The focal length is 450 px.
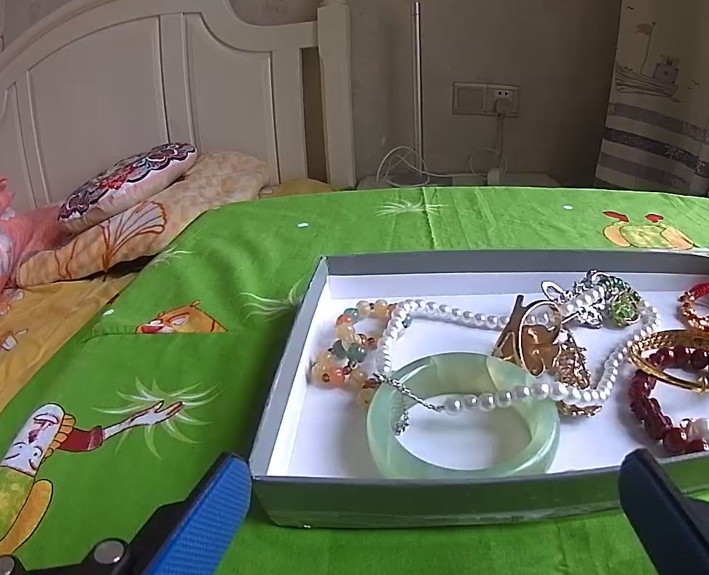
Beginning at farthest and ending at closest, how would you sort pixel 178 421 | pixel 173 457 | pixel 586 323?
1. pixel 586 323
2. pixel 178 421
3. pixel 173 457

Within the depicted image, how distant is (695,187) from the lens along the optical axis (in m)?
0.613

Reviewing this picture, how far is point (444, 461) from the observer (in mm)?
168

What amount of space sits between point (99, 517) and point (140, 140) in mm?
1253

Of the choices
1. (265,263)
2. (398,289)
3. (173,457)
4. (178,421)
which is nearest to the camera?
(173,457)

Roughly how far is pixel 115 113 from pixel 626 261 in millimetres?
1358

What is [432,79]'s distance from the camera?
1068 mm

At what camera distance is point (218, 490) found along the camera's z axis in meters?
0.096

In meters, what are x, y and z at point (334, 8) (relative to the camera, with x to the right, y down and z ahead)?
(-0.078, -0.691, 0.961)

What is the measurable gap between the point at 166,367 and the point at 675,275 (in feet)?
1.129

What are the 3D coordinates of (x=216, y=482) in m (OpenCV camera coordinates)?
(-0.034, 0.045, 0.096)

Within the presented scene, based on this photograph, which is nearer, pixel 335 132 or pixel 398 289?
pixel 398 289

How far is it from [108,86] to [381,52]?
798mm

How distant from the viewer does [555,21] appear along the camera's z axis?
945 millimetres

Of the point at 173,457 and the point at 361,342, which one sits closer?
the point at 173,457

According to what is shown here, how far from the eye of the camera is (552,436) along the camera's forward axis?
0.151m

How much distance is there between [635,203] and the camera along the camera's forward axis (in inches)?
17.36

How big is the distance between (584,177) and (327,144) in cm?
71.7

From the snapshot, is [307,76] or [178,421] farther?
[307,76]

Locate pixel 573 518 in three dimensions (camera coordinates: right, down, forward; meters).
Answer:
(0.079, 0.086, 0.136)

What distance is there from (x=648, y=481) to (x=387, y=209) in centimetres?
39.8

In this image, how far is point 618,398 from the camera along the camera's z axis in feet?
0.607

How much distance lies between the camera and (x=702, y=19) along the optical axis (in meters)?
0.565
